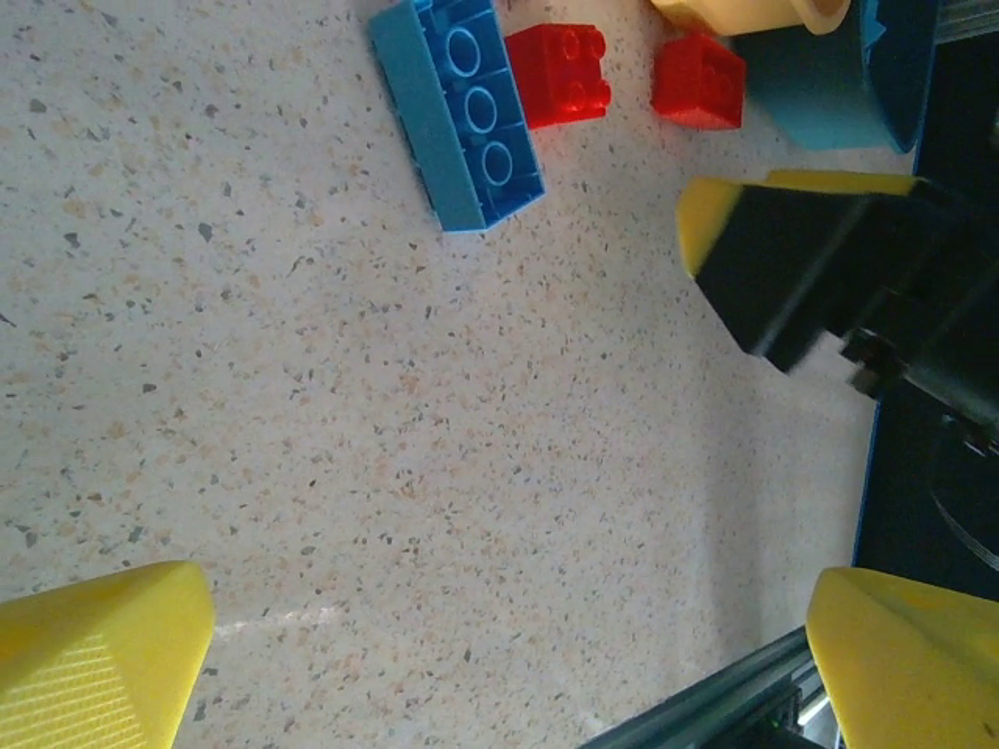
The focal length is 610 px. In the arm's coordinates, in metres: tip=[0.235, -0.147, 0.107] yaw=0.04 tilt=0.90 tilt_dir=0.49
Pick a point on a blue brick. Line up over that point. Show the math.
Blue brick: pixel (462, 110)
Where the gripper would land: (233, 473)
Error right in the picture ≈ 0.060 m
Error up in the picture ≈ 0.099 m
Picture right, in the arm's axes = (cos(yaw), sin(yaw)) = (cos(0.04), sin(0.04)) = (0.999, 0.040)
Picture up, in the arm's axes = (-sin(yaw), cos(yaw)) = (-0.040, 0.999)
Move = error right · picture right + error up · picture up = 0.060 · (0.999, 0.040) + 0.099 · (-0.040, 0.999) = (0.056, 0.101) m
New position = tip + move = (0.235, -0.147) + (0.056, 0.101) = (0.291, -0.046) m
Distance to move = √(0.056² + 0.101²) = 0.115 m
Lined up before moving (within 0.02 m)? 0.115 ≥ 0.02, so no
